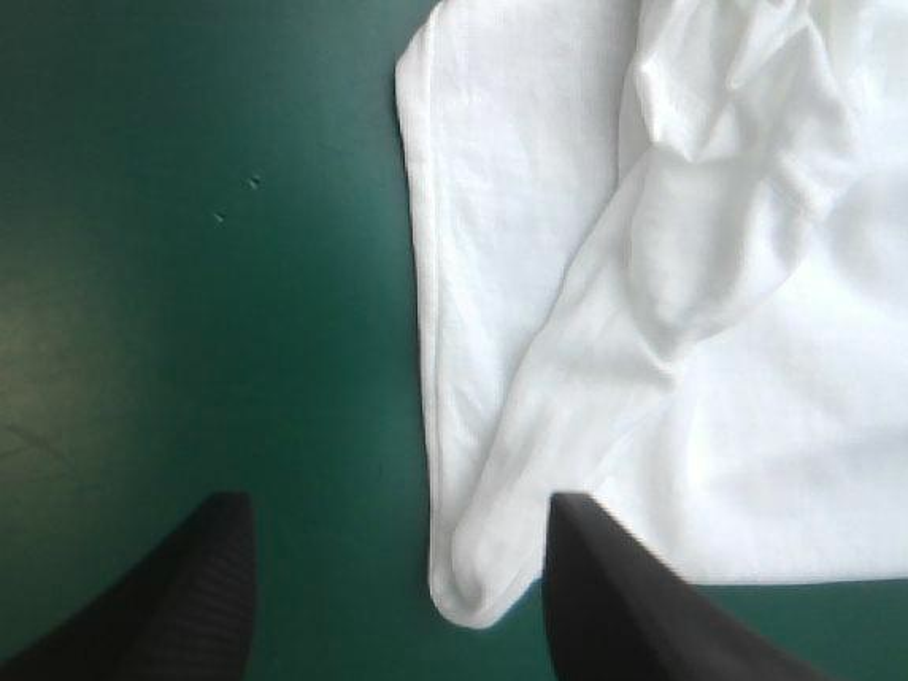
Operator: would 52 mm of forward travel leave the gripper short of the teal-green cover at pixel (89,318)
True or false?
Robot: True
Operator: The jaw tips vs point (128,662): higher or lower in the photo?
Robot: The jaw tips are higher in the photo.
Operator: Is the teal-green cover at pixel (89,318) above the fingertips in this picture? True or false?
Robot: True.
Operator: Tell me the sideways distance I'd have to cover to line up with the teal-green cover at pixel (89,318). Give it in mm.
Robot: It comes to 86 mm to the left.
